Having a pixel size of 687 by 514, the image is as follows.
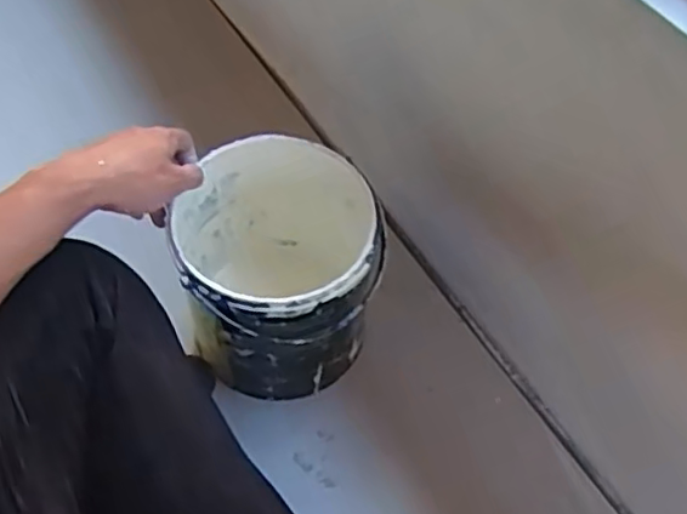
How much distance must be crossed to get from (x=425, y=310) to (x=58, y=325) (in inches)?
15.10

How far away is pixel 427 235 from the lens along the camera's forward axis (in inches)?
37.92

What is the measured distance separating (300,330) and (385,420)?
0.595 feet

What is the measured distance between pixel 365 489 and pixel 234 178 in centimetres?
31.9

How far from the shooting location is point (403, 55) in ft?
3.244

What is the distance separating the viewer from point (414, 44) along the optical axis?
3.142ft

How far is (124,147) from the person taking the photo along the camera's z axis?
22.77 inches

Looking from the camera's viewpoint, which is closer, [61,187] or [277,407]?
[61,187]

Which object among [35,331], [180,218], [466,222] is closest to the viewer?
[35,331]

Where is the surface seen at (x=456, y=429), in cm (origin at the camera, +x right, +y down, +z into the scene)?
(11.1, 17.1, 76.8)

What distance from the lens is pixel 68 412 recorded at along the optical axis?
1.749ft

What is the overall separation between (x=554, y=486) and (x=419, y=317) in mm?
203

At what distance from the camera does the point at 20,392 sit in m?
0.514

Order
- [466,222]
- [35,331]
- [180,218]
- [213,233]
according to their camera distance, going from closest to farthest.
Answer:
1. [35,331]
2. [180,218]
3. [213,233]
4. [466,222]

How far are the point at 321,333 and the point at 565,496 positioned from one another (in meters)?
0.290

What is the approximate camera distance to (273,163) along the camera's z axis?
722 millimetres

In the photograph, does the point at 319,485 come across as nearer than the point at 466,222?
Yes

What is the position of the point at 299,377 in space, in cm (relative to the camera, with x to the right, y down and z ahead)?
(-4.3, 11.3, 71.6)

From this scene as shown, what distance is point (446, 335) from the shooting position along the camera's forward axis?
0.781 m

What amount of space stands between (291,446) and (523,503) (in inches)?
8.96

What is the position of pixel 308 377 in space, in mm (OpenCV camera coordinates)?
(-34, 115, 725)

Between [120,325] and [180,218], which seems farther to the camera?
[180,218]

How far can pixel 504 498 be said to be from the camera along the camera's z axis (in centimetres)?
75.0
